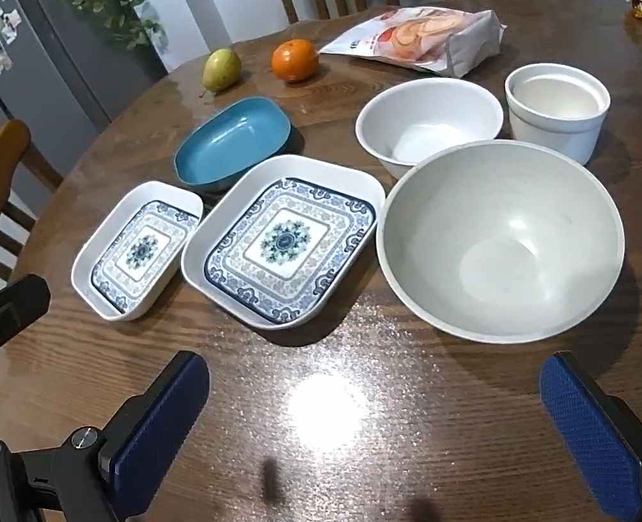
[request] Can you tell how far pixel [471, 458] is from the camera? Answer in inches.
[reply] roughly 7.3 inches
[request] Please determine how far apart pixel [218, 307] and the large white bowl at [499, 240] are. Answer in inches.
[reply] roughly 8.5 inches
[request] Can the camera see the medium white bowl right now? True or false?
[reply] true
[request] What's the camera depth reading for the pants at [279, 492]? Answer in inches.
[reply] I can't find the pants in this picture.
[request] Measure the straight-line distance from the teal square dish at [231, 143] to pixel [494, 40]. Answer in inches.
[reply] roughly 12.8 inches
